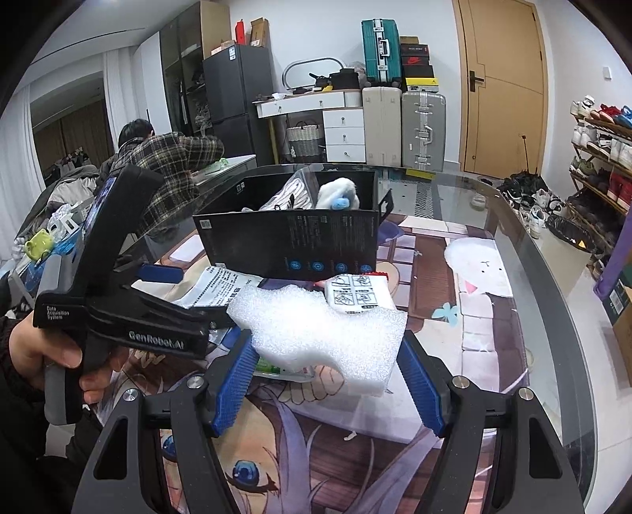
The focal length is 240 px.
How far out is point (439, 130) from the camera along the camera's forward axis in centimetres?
143.8

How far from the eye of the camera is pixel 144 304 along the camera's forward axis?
12.5 centimetres

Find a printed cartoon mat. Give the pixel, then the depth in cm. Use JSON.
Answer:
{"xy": [474, 316], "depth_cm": 17.8}

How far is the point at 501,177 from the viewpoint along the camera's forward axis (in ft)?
5.923

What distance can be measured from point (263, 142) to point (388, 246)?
2.323 metres

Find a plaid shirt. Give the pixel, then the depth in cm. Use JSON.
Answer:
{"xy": [170, 158], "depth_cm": 66.9}

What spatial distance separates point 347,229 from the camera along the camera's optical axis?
18.9 centimetres

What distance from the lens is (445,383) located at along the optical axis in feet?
0.231

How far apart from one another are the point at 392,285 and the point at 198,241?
0.909 feet

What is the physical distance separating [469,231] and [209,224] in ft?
1.031

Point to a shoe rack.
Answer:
(600, 166)

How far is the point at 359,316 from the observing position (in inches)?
4.20

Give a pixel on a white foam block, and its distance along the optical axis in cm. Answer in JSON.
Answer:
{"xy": [320, 336], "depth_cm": 10.3}

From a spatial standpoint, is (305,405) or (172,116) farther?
(172,116)

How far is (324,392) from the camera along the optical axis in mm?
144

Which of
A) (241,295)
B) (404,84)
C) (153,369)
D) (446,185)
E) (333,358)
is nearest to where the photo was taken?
(333,358)

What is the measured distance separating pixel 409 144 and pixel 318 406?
193.5 cm

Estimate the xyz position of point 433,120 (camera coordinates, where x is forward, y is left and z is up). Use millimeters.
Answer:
(1407, -777, 1133)

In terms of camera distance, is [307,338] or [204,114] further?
[204,114]

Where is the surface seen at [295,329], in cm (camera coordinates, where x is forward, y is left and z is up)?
(10.7, 1.5, -2.5)

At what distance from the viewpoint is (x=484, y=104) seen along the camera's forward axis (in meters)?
1.447
